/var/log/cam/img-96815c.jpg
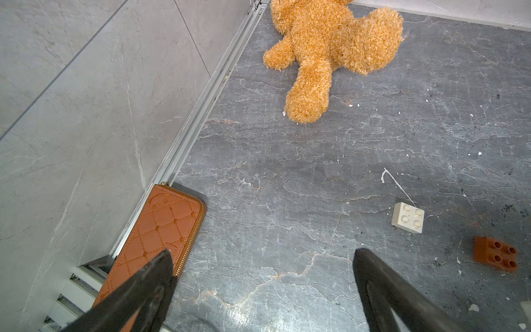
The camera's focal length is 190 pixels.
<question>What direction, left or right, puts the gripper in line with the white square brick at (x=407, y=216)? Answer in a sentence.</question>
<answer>Aligning the TCP with the white square brick at (x=407, y=216) requires a shift to the right.</answer>
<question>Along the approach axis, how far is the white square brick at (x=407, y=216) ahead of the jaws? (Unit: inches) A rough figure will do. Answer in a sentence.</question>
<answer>The fingertips would draw even with the white square brick at (x=407, y=216) after a forward move of 6 inches.</answer>
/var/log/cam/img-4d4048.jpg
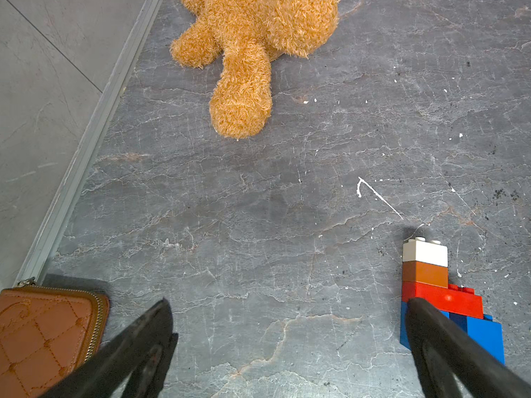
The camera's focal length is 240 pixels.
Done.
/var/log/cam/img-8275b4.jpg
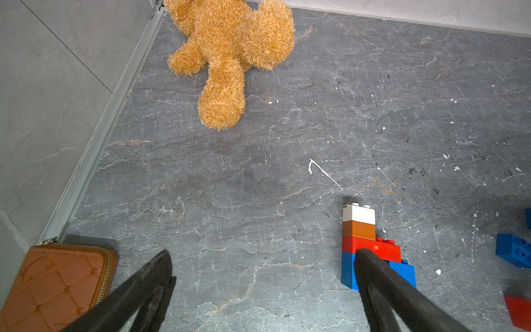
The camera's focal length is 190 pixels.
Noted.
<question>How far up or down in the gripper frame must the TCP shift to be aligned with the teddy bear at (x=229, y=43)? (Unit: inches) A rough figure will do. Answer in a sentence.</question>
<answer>Looking through the wrist camera, the vertical separation between the gripper's forward line and the teddy bear at (x=229, y=43) is 4 inches up.</answer>
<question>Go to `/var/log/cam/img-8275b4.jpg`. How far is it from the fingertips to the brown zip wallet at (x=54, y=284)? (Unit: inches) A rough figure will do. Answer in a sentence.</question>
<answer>The Euclidean distance from the gripper fingertips to the brown zip wallet at (x=54, y=284) is 11 inches.</answer>
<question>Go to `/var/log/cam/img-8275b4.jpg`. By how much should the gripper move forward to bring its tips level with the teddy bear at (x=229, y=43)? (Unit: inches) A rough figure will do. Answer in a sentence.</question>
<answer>Only counting the approach direction, the teddy bear at (x=229, y=43) is forward of the fingertip plane by 12 inches.</answer>
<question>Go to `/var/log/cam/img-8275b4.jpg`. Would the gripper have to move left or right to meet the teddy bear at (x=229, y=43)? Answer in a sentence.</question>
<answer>Relative to my fingers, the teddy bear at (x=229, y=43) is on my left.</answer>
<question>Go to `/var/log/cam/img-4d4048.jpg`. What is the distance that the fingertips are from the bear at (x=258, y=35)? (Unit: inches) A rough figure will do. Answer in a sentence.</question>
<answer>The distance separating the bear at (x=258, y=35) from the fingertips is 12 inches.</answer>
